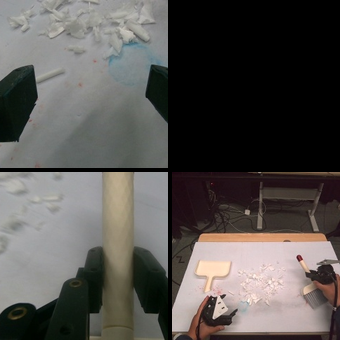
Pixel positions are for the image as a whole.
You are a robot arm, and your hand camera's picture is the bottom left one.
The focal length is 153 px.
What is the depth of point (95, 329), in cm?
11.7
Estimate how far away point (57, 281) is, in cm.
13.9
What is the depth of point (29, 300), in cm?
13.2
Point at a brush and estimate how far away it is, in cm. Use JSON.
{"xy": [118, 223], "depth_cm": 9.4}
